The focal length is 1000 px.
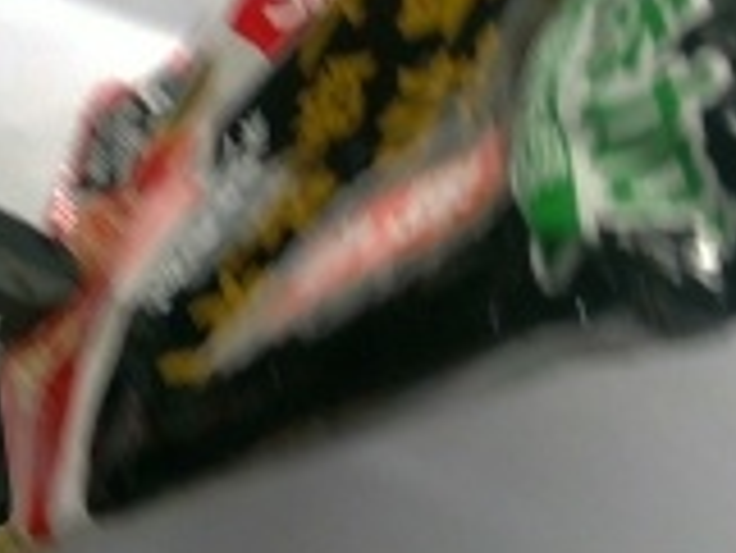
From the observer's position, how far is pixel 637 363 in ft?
0.70

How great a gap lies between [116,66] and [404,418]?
0.540ft

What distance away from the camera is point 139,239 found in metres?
0.20

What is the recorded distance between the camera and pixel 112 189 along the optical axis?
0.722 feet

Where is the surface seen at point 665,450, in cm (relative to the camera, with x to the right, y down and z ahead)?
(6.0, 3.5, 20.0)

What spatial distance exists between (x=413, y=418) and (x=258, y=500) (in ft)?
0.12

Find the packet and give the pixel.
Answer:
(486,121)

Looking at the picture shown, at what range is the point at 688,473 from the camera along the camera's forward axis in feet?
0.64

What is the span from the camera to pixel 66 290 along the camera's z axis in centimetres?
21.6

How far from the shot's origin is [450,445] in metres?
0.21

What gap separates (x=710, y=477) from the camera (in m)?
0.20

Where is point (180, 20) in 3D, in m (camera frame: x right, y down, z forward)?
(-0.061, -0.084, 0.325)

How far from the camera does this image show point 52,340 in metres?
0.21

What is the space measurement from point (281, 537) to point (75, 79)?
176 millimetres
